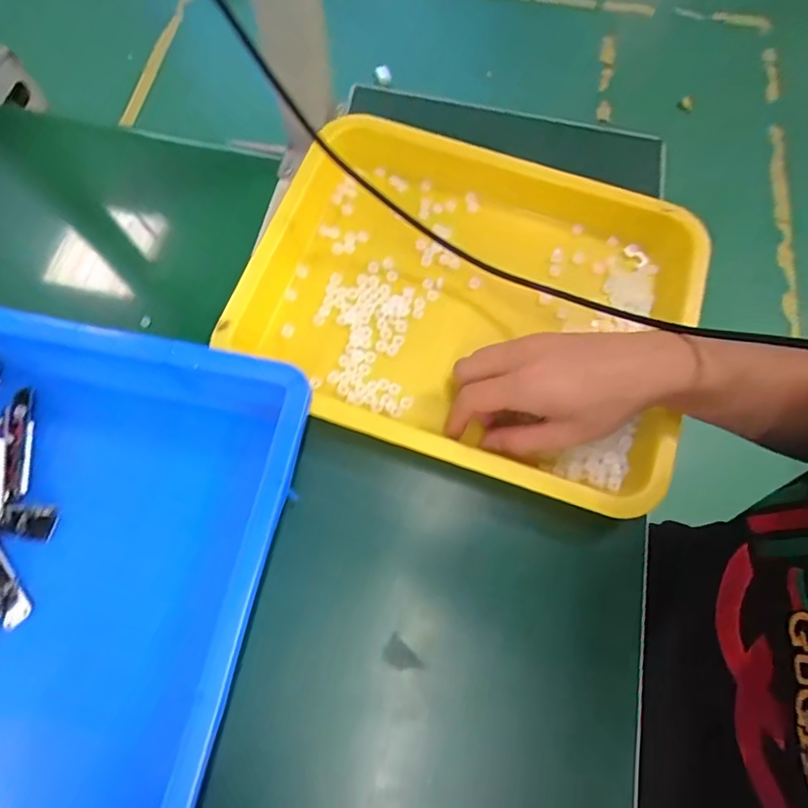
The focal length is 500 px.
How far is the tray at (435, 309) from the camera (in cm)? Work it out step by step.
Opposite edges: (236, 284), (680, 433)
True span ~ 36.5 cm
Span in the image = sqrt((680 - 236)**2 + (433 - 284)**2) = 468 px
Depth = focal length * true span / span in the image = 500 * 36.5 / 468 = 39.0 cm
